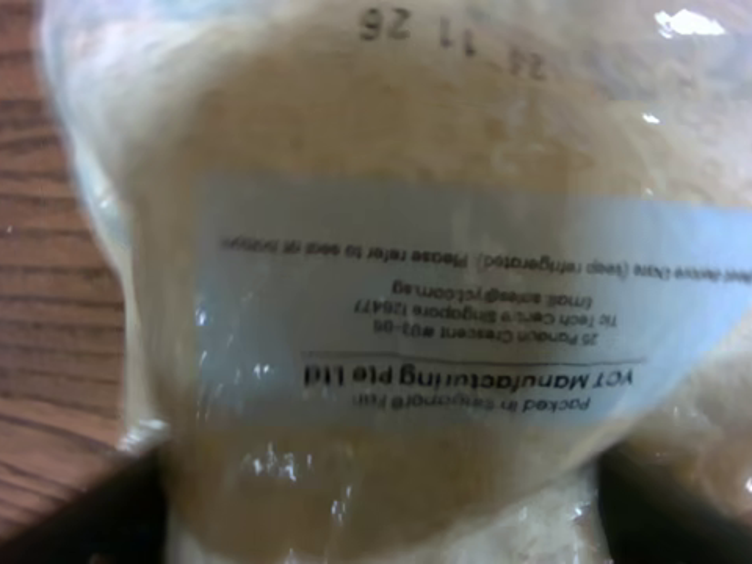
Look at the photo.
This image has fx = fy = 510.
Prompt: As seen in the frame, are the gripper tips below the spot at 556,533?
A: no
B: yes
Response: A

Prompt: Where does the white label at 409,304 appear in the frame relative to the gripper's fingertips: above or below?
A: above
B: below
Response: A

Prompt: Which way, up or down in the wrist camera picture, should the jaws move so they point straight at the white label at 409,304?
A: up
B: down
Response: A

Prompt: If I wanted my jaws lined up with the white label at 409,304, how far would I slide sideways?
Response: 0.4 centimetres to the right

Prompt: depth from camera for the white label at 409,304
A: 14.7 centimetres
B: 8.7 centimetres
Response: B

